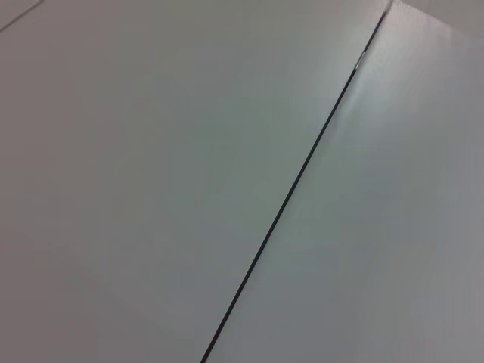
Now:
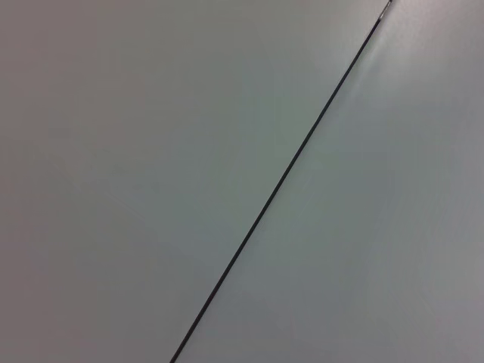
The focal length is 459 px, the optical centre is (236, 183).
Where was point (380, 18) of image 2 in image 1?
[355, 68]
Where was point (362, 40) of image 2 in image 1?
[339, 89]
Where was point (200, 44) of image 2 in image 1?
[180, 99]
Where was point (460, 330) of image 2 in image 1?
out of view
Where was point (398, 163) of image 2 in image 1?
[385, 208]
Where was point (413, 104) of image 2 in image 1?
[394, 148]
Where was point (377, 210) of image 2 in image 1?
[367, 257]
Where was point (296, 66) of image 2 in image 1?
[276, 117]
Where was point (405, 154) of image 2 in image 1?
[391, 198]
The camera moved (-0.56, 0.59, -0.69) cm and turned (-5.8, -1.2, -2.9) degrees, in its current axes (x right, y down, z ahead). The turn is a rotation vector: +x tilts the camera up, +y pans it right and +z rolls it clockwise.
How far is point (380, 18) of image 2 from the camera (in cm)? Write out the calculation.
Match in image 1: (355, 68)
Lens distortion: small
Without the rotation = (355, 68) rotated by (5.8, 1.2, 2.9) degrees = (376, 23)
Disparity in y = 23 - 18 = 5 px, too small to triangulate
Estimated depth ≈ 59.3 cm
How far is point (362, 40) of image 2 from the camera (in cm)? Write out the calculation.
Match in image 1: (339, 89)
Lens distortion: small
Without the rotation = (339, 89) rotated by (5.8, 1.2, 2.9) degrees = (358, 45)
Disparity in y = 45 - 40 = 5 px, too small to triangulate
Estimated depth ≈ 56.8 cm
